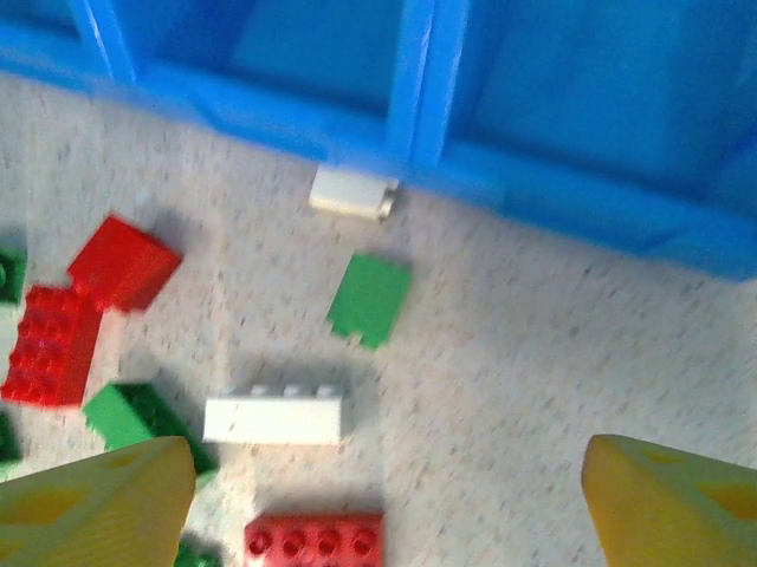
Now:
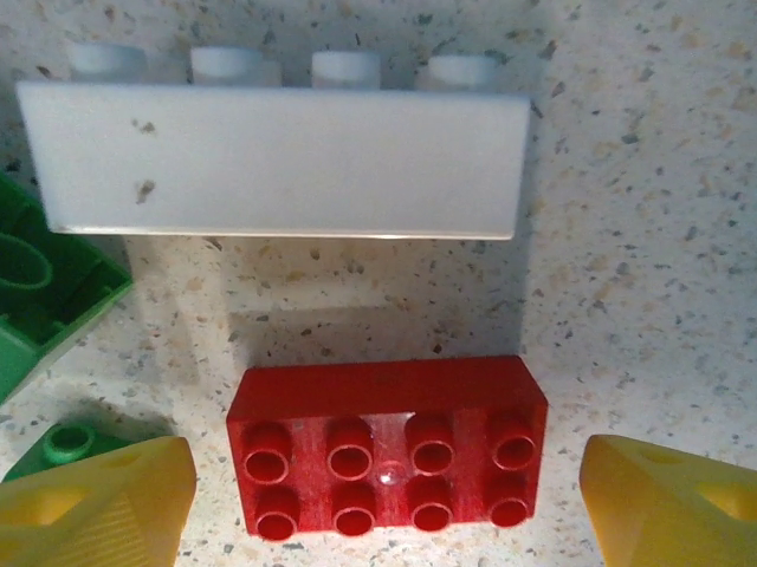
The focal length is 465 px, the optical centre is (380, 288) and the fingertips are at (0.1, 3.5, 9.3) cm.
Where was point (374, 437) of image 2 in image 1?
[304, 539]
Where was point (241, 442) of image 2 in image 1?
[248, 539]
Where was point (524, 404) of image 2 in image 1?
[370, 524]
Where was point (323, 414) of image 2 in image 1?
[285, 528]
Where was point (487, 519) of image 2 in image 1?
out of view
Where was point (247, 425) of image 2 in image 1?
[252, 532]
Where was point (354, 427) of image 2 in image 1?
[297, 533]
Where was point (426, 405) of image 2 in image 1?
[328, 525]
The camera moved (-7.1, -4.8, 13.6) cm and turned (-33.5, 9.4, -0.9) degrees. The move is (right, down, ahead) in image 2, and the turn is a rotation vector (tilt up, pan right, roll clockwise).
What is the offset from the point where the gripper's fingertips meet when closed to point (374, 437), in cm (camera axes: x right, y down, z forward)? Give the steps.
In image 1: (304, 539)
Lens distortion: small
Without the rotation = (304, 539) rotated by (33.5, -9.4, 0.9) degrees = (233, 247)
Disparity in y = 247 - 437 = -190 px
Pixels from centre = 247 - 288 = -41 px
Depth = (focal length * move down - pixels from centre * move ahead) / disparity = (465 * (-4.8) - (-41) * 13.6) / (-190) = (-2232 - (-557.6)) / (-190) = -1674.4 / (-190) = 8.8 cm
Right of the camera = (x - centre x) * depth / focal length = (374 - 380) * 8.8 / 465 = -0.1 cm
Down from the camera = (y - centre y) * depth / focal length = (437 - 288) * 8.8 / 465 = 2.8 cm
From the fingertips = (right, down, depth) - fingertips = (-0.1, 2.8, 8.8) - (0.1, 3.5, 9.3) = (-0.2, -0.7, -0.5) cm
Between the fingers? yes
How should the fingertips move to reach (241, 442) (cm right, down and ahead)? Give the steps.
In image 1: (248, 539)
Lens distortion: small
Without the rotation = (248, 539) rotated by (33.5, -9.4, 0.9) degrees = (179, 248)
Disparity in y = 248 - 442 = -194 px
Pixels from centre = 248 - 288 = -40 px
Depth = (focal length * move down - pixels from centre * move ahead) / disparity = (465 * (-4.8) - (-40) * 13.6) / (-194) = (-2232 - (-544)) / (-194) = -1688 / (-194) = 8.7 cm
Right of the camera = (x - centre x) * depth / focal length = (241 - 380) * 8.7 / 465 = -2.6 cm
Down from the camera = (y - centre y) * depth / focal length = (442 - 288) * 8.7 / 465 = 2.9 cm
From the fingertips = (right, down, depth) - fingertips = (-2.6, 2.9, 8.7) - (0.1, 3.5, 9.3) = (-2.7, -0.6, -0.6) cm
Between the fingers? maybe
